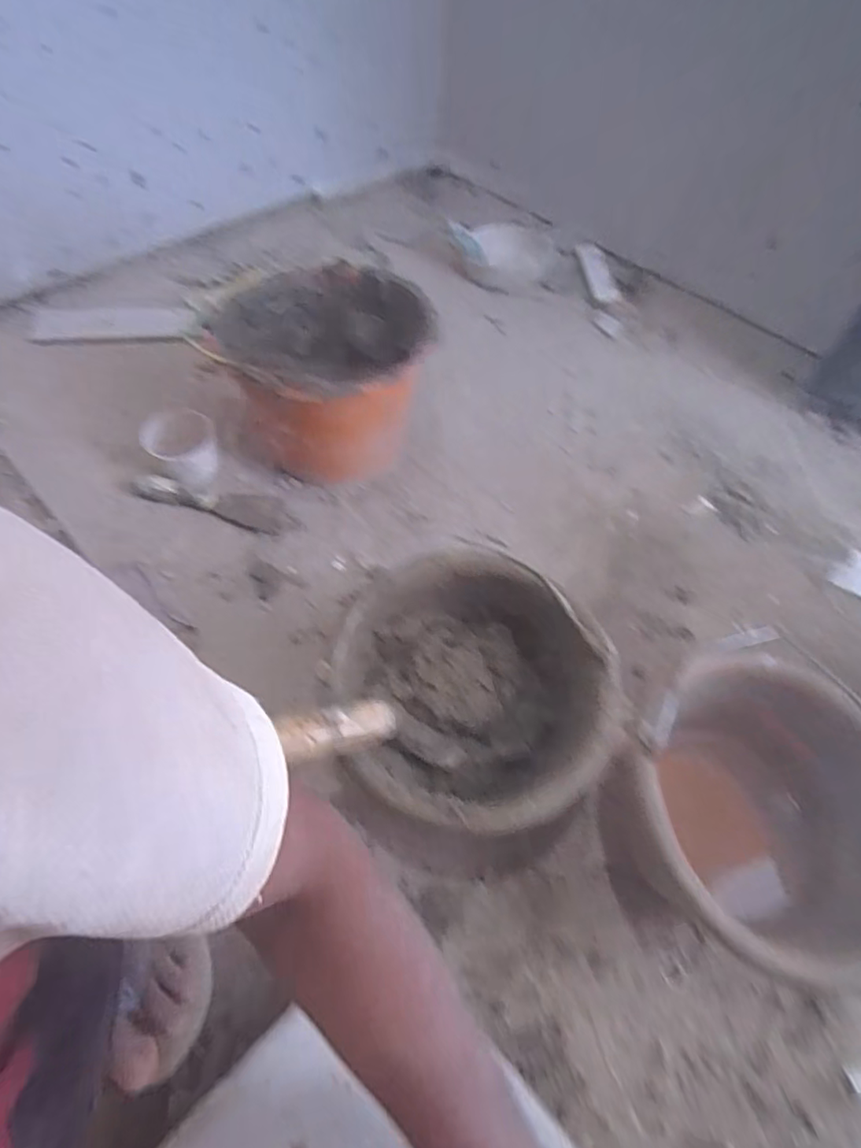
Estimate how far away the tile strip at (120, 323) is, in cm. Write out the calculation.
Opposite edges: (29, 327), (191, 323)
True span ≈ 27.3 cm
Span in the image = √((191 - 29)² + (327 - 323)²) = 162 px
Focal length ≈ 590 px
Depth = focal length · true span / span in the image = 590 · 27.3 / 162 = 99.4 cm
